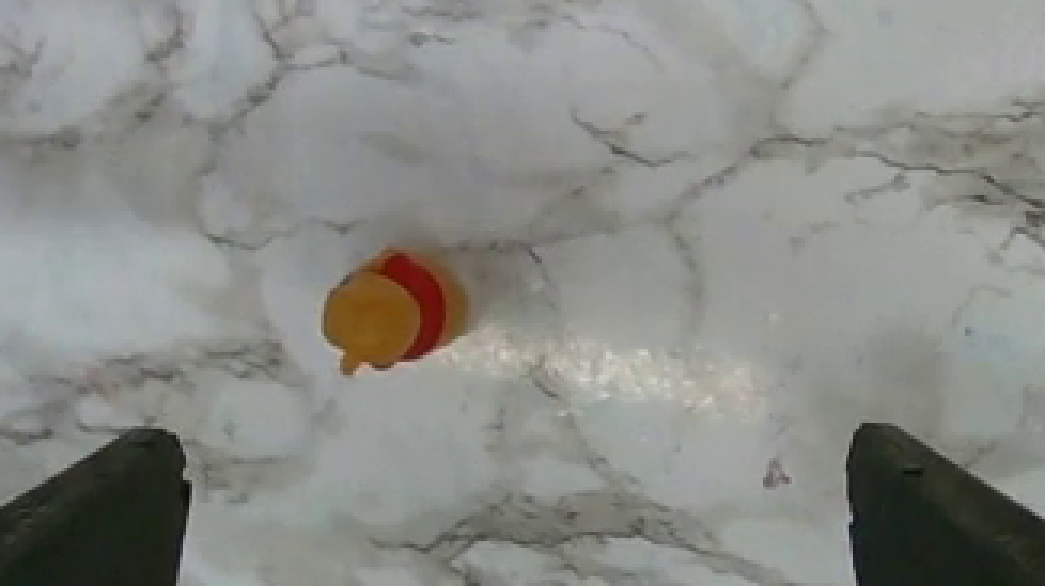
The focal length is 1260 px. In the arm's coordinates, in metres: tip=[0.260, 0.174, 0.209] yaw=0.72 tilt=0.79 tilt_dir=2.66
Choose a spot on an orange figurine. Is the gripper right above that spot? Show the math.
Orange figurine: pixel (402, 302)
Where the gripper would land: (791, 261)
Gap right in the image ≈ -0.094 m
Gap up in the image ≈ -0.009 m
Image right, in the arm's axes = (cos(yaw), sin(yaw)) = (cos(0.72), sin(0.72)) = (0.752, 0.659)
Image up, in the arm's axes = (-sin(yaw), cos(yaw)) = (-0.659, 0.752)
Move = gap right × image right + gap up × image up = -0.094 × (0.752, 0.659) + (-0.009) × (-0.659, 0.752) = (-0.065, -0.069) m
Target = tip + move = (0.260, 0.174) + (-0.065, -0.069) = (0.195, 0.105) m
Distance to move = √((-0.065)² + (-0.069)²) = 0.095 m
Lined up (within 0.02 m)? 0.095 ≥ 0.02, so no
